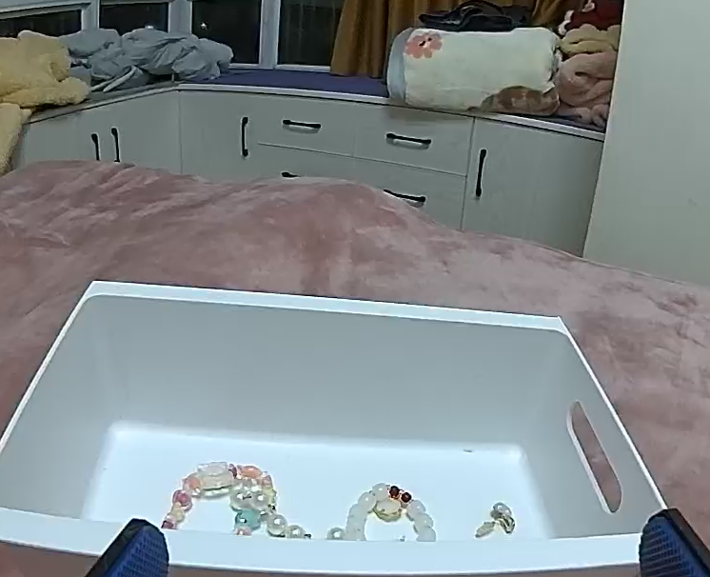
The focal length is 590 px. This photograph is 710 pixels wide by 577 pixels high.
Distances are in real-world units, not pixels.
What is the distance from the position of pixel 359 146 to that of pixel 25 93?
990mm

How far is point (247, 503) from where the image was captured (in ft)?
1.03

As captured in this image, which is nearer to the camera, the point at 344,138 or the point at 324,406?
the point at 324,406

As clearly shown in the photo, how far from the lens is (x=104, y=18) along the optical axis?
2194 mm

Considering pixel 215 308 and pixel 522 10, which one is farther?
pixel 522 10

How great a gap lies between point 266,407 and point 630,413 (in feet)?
0.89

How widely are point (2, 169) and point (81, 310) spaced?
1.28 metres

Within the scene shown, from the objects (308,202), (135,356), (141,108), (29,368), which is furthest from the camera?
(141,108)

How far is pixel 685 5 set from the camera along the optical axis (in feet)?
2.88

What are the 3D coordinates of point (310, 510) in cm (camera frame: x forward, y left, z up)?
(31.8, 2.7, -12.7)

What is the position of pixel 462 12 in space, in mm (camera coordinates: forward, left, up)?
(1462, -276, 763)

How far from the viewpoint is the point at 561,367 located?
0.34 metres

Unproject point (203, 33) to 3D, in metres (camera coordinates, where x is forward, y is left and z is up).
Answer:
(2.544, 0.735, 1.221)

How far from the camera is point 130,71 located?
5.901ft

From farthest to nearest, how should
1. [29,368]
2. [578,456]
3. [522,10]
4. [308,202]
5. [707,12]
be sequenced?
[522,10]
[707,12]
[308,202]
[29,368]
[578,456]

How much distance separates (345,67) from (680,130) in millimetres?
1421

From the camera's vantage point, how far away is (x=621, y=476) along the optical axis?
0.25m

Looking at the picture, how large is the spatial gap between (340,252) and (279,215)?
76mm

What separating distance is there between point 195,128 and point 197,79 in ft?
0.59

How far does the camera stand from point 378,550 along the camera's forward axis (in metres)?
0.19

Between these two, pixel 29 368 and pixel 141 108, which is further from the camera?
pixel 141 108

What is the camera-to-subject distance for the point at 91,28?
2135 millimetres

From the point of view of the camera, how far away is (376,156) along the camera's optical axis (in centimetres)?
167.4
